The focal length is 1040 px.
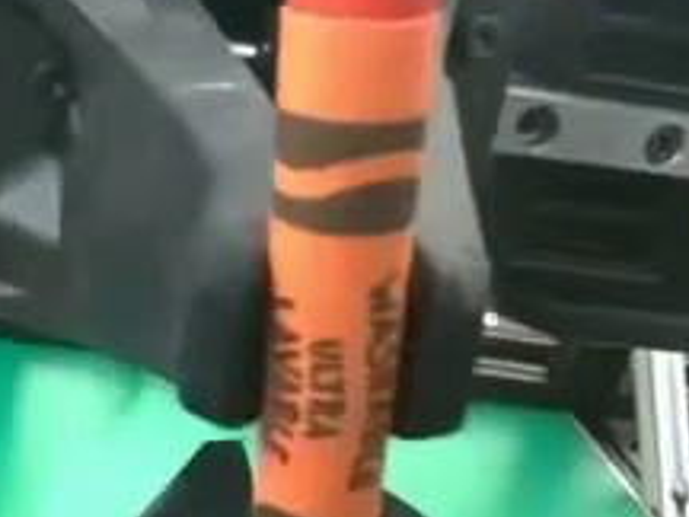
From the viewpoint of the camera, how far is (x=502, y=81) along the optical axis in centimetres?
13.9

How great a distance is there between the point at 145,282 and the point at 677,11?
107 millimetres

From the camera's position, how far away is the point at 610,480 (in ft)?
1.941

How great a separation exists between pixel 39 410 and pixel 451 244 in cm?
44.9

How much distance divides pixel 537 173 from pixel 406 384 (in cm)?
10.1

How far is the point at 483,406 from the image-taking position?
2.066 feet

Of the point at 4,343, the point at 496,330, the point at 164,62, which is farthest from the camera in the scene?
the point at 496,330

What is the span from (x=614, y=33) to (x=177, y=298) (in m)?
0.104

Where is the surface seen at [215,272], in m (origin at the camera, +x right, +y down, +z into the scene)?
(-0.009, 0.001, 0.070)

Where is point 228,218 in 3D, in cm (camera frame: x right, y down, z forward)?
(-0.8, -0.3, 7.2)

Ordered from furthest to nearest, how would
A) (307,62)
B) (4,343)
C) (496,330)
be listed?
(496,330) > (4,343) > (307,62)

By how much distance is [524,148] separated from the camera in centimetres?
15.5

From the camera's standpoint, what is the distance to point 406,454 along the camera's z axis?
55.3 centimetres

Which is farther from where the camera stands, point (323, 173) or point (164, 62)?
point (164, 62)

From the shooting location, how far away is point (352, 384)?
69mm

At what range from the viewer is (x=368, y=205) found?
6.6cm

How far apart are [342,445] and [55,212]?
0.175 ft

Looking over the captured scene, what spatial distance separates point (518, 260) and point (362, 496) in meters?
0.103

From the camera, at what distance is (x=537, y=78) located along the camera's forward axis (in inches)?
6.25

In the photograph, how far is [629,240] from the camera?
175mm

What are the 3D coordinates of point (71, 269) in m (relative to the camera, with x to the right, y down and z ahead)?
(-0.026, 0.001, 0.097)

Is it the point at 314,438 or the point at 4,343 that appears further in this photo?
the point at 4,343

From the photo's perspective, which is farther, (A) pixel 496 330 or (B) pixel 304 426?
(A) pixel 496 330
